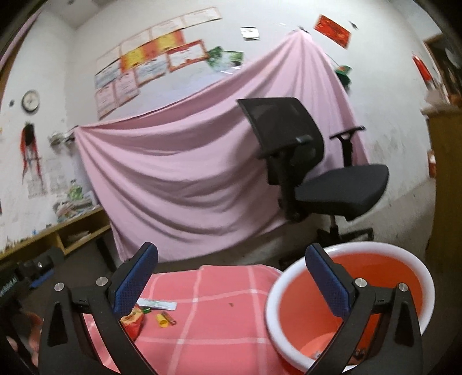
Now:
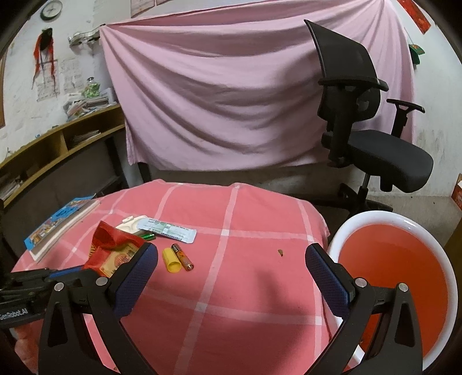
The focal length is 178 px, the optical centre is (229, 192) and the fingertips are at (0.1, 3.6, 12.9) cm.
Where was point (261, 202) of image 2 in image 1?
[218, 275]
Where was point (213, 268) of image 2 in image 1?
[188, 320]
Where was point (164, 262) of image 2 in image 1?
[157, 321]
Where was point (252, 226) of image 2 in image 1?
[212, 292]
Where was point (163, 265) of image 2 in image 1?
[157, 324]
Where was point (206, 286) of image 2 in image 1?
[184, 330]
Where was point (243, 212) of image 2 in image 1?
[206, 284]
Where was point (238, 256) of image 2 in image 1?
[204, 311]
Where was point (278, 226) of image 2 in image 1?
[230, 288]
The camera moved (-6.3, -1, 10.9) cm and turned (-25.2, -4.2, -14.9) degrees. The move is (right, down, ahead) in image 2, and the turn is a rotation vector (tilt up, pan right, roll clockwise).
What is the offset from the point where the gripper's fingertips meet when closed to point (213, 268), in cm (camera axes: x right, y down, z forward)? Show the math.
Same point in image 1: (188, 320)
Lens distortion: too large to triangulate
Depth by eye ≈ 16.8 cm
Right of the camera ≈ -1.6 cm
Down from the camera ≈ 7.8 cm
From the fingertips = (right, down, depth) − fingertips = (-1.6, 7.8, 16.8) − (0.1, 3.6, 12.9) = (-1.7, 4.2, 3.9) cm
Between the fingers? no
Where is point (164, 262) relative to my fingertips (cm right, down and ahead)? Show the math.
Same point in image 1: (157, 321)
Lens distortion: too large to triangulate
Depth by eye ≈ 17.5 cm
Right of the camera ≈ -7.1 cm
Down from the camera ≈ 7.7 cm
From the fingertips = (right, down, depth) − fingertips = (-7.1, 7.7, 17.5) − (0.1, 3.6, 12.9) = (-7.2, 4.1, 4.6) cm
Between the fingers? no
